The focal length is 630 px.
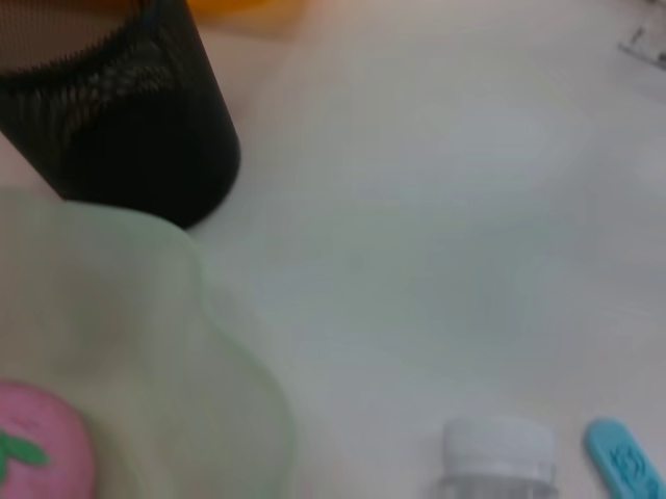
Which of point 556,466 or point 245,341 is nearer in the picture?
point 556,466

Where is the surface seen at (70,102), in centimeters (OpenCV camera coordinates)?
(-7.7, -4.5, 19.3)

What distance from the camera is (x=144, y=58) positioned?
0.19m

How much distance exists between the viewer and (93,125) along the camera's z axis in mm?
205

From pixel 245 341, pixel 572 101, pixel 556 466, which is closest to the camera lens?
pixel 556 466

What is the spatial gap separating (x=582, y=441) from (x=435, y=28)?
19.4cm

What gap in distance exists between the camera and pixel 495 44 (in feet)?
0.97

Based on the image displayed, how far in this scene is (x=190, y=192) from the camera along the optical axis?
254 mm

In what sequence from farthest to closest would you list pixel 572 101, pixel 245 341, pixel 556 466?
pixel 572 101
pixel 245 341
pixel 556 466

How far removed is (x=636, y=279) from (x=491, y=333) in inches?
2.27

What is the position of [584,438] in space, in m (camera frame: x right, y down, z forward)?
(0.087, 0.063, 0.215)

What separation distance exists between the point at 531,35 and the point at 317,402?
0.635 feet

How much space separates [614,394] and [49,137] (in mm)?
208

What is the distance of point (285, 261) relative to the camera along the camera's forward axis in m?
0.26

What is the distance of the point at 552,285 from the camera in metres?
0.24

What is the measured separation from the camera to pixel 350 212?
0.26 metres

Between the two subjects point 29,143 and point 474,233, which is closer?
point 29,143

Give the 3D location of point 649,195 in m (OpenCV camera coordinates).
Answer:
(0.127, -0.022, 0.252)

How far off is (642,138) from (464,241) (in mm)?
87

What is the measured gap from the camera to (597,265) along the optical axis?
24.1 cm

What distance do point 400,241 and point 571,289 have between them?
0.07m

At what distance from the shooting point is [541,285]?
240 millimetres
